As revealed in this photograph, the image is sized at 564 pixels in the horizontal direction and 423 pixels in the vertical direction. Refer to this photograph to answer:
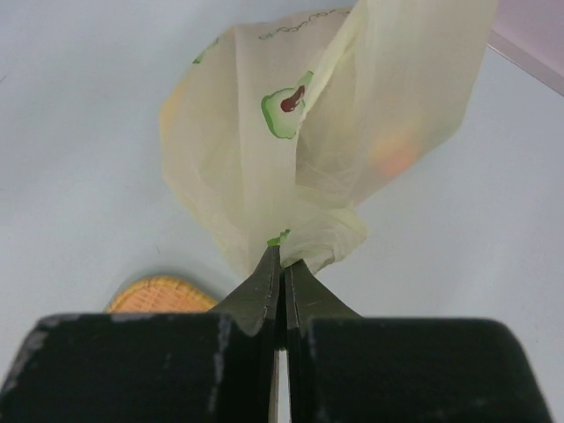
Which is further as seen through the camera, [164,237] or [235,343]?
[164,237]

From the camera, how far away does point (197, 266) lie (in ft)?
1.307

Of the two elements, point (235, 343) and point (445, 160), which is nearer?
point (235, 343)

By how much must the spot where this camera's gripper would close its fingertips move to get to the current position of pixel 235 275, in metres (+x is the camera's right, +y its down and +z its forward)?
(-0.052, 0.059, 0.245)

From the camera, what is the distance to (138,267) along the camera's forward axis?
39.5 centimetres

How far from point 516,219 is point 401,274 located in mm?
166

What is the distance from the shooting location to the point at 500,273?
1.372 feet

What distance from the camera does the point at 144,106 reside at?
413 mm

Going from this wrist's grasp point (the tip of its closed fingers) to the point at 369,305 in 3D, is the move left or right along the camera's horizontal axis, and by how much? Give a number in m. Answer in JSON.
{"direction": "right", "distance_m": 0.105}

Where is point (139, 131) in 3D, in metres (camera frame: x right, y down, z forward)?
(-0.169, -0.092, 0.409)

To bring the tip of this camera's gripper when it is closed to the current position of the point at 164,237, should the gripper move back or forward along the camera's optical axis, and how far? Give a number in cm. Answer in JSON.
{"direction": "forward", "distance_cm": 25.0}

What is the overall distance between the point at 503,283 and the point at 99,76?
553 millimetres

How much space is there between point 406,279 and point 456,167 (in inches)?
6.06

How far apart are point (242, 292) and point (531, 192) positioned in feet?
1.555

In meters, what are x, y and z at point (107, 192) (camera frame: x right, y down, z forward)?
(-0.204, -0.019, 0.400)

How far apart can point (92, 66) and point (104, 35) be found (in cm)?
4.1

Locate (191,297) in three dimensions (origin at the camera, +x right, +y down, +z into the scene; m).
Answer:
(-0.100, 0.098, 0.382)

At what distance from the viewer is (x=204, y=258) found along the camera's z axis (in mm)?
400

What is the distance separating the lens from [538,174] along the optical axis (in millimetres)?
435

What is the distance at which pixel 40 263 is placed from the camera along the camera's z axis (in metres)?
0.388

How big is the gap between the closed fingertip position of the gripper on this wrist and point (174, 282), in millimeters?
268

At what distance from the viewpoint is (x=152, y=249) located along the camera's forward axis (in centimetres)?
39.7

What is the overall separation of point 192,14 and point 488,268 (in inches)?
19.01

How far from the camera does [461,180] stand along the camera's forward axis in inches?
16.81

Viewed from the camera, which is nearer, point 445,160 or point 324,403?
point 324,403
